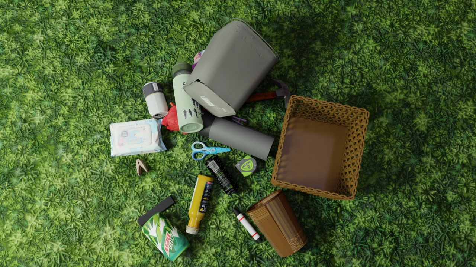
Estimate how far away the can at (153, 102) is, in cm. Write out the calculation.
Edge pixels: (150, 81), (160, 118)
True size across the line of sight ≈ 12.9 cm
Size in the image = √((160 - 150)² + (118 - 81)²) = 38 px
Focal length ≈ 340 px
Distance = focal length · true size / size in the image = 340 · 12.9 / 38 = 115.4 cm
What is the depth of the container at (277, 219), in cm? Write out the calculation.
Edge pixels: (263, 198), (294, 252)
True size across the line of sight ≈ 19.2 cm
Size in the image = √((294 - 263)² + (252 - 198)²) = 62 px
Distance = focal length · true size / size in the image = 340 · 19.2 / 62 = 105.3 cm
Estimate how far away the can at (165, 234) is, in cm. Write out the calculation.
Edge pixels: (148, 219), (182, 253)
True size across the line of sight ≈ 15.0 cm
Size in the image = √((182 - 148)² + (253 - 219)²) = 48 px
Distance = focal length · true size / size in the image = 340 · 15.0 / 48 = 106.2 cm
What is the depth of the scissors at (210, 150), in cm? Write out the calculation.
Edge pixels: (192, 143), (229, 151)
True size across the line of sight ≈ 12.6 cm
Size in the image = √((229 - 192)² + (151 - 143)²) = 38 px
Distance = focal length · true size / size in the image = 340 · 12.6 / 38 = 112.7 cm
